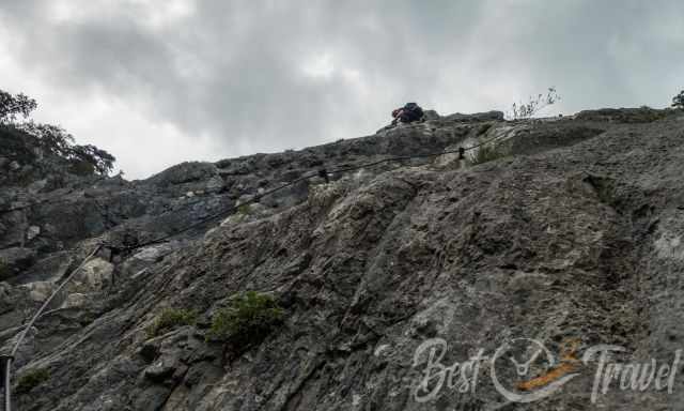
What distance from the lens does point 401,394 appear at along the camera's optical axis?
5.35 m

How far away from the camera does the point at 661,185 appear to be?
21.0 feet

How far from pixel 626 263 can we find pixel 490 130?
11.6 m

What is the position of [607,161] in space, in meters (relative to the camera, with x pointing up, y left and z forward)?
(0.71, -4.23, 7.89)

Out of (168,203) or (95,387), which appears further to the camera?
(168,203)

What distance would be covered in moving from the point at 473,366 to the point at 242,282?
6046 millimetres

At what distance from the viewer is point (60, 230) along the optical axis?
2339cm

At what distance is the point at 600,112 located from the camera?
561 inches

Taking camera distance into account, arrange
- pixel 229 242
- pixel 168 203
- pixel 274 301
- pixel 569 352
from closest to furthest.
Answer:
pixel 569 352
pixel 274 301
pixel 229 242
pixel 168 203

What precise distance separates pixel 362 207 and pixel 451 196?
1.70 meters

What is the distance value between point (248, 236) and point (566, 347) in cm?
819

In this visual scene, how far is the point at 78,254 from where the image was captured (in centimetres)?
1969

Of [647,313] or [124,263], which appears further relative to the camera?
[124,263]

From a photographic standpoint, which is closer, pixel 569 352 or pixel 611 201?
pixel 569 352

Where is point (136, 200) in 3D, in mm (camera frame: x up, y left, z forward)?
(244, 10431, 25141)

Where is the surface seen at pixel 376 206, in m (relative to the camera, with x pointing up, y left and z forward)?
(-0.01, -0.65, 9.28)

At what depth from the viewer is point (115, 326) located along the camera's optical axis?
10953mm

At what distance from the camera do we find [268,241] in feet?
36.2

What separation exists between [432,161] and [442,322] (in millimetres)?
11543

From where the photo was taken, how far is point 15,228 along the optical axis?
23.1 meters

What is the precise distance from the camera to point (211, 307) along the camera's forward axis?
9.69 metres

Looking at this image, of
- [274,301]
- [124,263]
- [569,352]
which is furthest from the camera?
[124,263]

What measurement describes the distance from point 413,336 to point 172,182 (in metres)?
23.1
